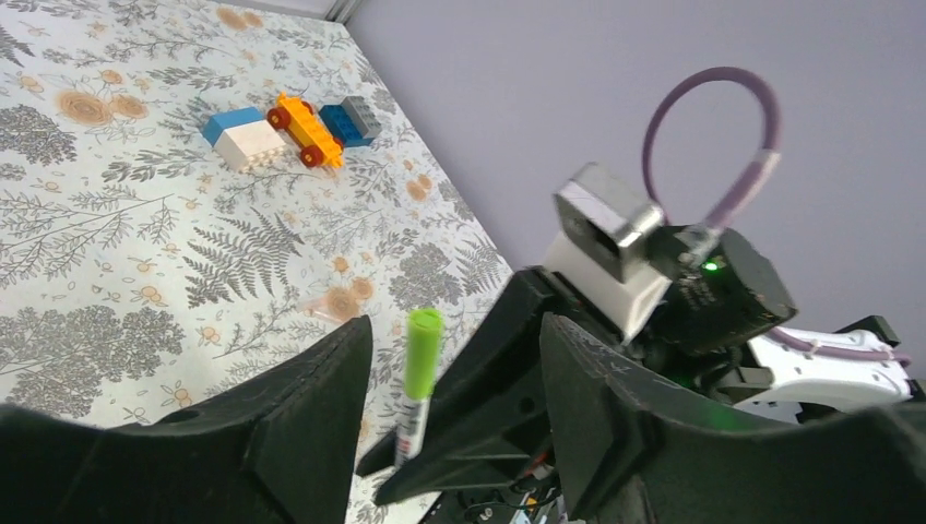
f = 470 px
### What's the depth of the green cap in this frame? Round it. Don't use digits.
fifteen centimetres

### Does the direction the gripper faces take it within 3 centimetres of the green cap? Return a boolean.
true

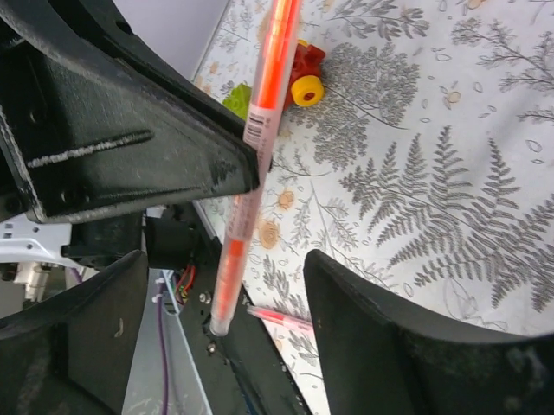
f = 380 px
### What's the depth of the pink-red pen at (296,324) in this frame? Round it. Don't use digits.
thirty-one centimetres

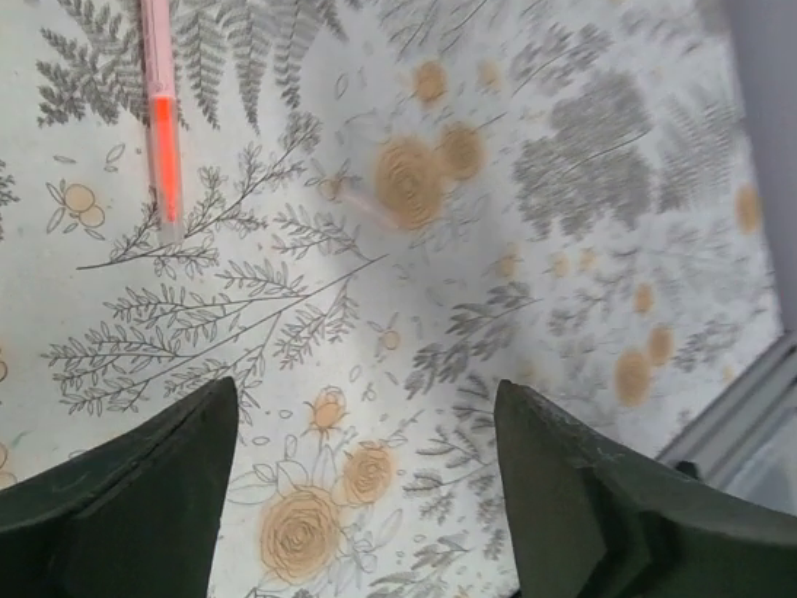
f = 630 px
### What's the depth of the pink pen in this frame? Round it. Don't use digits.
twenty-four centimetres

